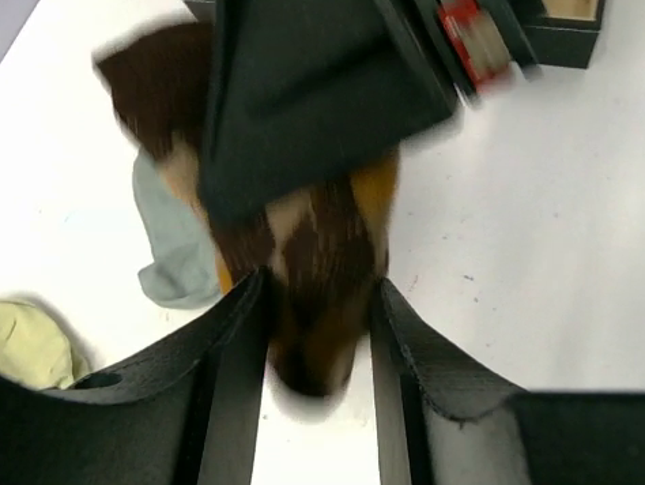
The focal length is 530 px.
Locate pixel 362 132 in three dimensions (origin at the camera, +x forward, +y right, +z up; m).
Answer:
(0.119, 0.009, 0.025)

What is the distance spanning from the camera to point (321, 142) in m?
0.125

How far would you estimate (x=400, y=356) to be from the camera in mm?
90

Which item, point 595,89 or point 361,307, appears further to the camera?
point 595,89

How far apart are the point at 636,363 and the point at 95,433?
355 mm

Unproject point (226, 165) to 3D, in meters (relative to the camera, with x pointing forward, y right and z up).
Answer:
(0.141, -0.025, 0.020)

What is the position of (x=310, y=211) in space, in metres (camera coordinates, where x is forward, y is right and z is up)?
(0.132, -0.003, 0.008)

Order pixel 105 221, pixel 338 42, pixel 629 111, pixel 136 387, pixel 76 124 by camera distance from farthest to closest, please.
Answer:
1. pixel 76 124
2. pixel 105 221
3. pixel 629 111
4. pixel 338 42
5. pixel 136 387

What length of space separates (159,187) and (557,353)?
325 millimetres

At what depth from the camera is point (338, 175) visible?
0.127 metres

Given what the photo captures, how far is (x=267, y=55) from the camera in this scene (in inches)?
4.81

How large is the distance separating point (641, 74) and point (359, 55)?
358 millimetres

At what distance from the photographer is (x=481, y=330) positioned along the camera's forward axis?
0.354 m

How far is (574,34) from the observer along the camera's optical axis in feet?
1.172

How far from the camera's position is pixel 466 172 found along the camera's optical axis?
1.277ft

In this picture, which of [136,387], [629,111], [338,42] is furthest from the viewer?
[629,111]

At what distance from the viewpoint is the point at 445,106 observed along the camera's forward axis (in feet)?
0.338

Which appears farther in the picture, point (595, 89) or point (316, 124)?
point (595, 89)

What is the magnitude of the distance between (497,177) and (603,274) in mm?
97

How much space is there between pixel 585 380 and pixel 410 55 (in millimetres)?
299

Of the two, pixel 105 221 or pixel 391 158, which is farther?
pixel 105 221

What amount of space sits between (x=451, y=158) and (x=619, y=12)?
17.6cm

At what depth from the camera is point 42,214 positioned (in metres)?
0.480
